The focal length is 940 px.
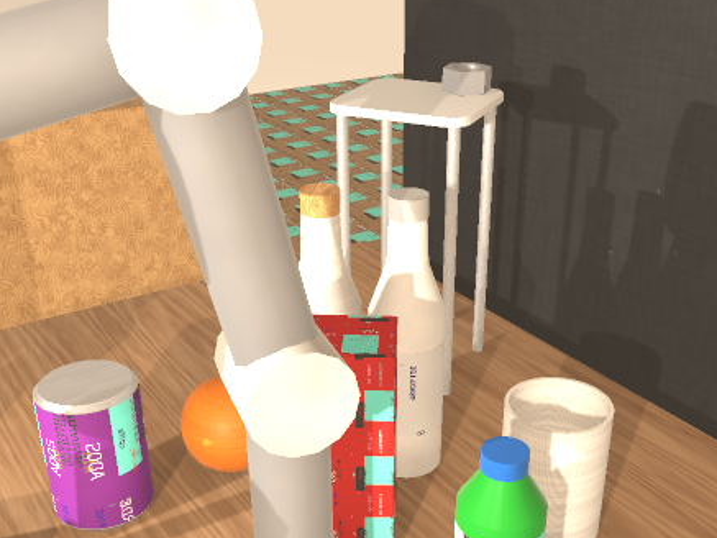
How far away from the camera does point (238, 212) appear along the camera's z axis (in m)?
0.45

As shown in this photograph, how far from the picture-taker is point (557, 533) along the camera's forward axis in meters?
0.65

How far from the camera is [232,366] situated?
19.95 inches

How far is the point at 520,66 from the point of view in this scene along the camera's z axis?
1.01 metres

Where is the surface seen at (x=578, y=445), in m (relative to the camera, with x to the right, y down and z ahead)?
(0.149, 0.119, 0.624)

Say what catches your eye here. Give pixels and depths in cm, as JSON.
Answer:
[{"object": "can", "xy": [94, 443], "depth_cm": 66.4}, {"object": "mug", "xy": [563, 453], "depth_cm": 62.6}]

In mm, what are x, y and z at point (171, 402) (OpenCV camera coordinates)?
(-172, 123, 865)

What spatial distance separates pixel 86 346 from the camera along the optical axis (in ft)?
3.17

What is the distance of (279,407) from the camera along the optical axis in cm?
48.6

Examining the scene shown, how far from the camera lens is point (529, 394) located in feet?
2.26

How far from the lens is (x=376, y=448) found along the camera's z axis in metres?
0.62
